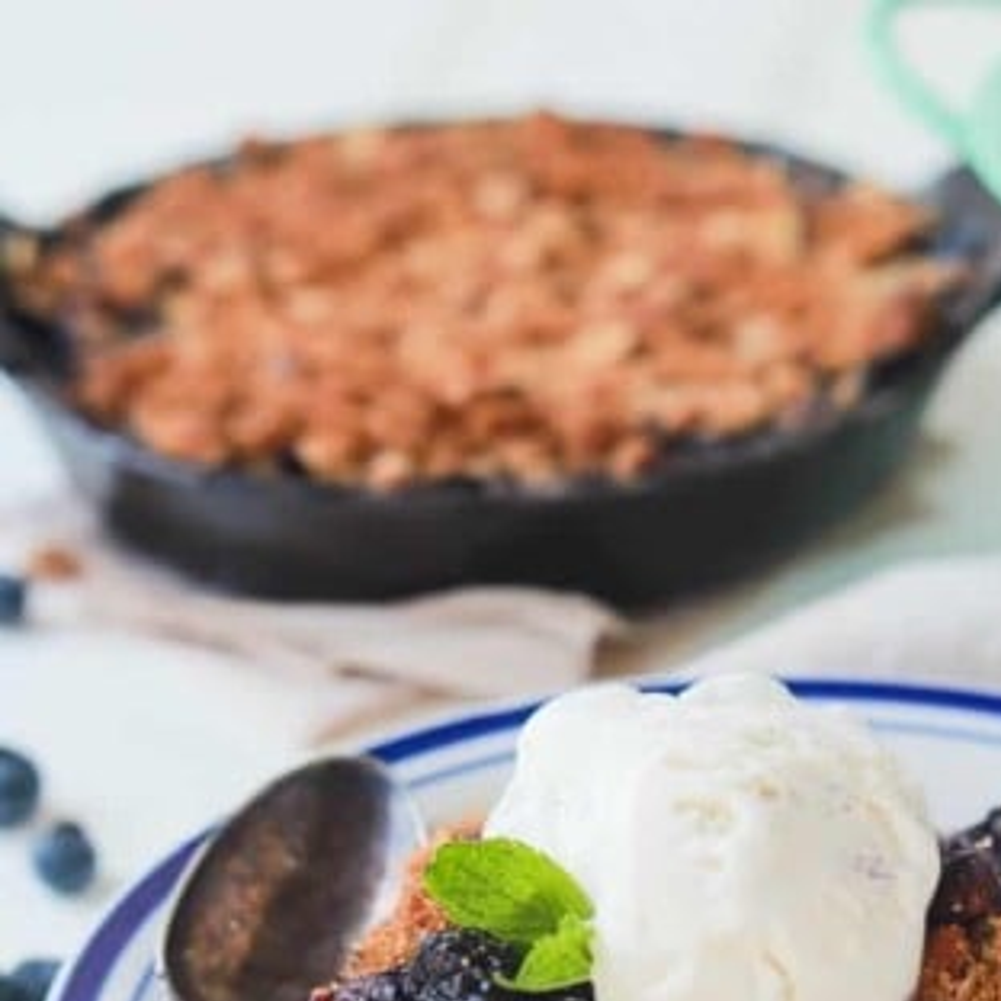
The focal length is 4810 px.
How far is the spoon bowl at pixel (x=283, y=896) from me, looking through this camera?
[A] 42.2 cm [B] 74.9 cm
[B]
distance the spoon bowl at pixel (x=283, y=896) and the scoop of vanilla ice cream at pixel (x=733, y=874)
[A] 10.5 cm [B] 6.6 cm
[A]
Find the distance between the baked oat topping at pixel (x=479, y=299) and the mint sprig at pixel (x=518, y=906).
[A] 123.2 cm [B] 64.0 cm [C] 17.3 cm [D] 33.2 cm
[D]
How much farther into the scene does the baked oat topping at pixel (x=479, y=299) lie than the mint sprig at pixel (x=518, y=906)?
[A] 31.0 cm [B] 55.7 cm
[A]
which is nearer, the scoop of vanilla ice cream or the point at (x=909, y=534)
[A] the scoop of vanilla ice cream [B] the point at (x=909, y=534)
[A]
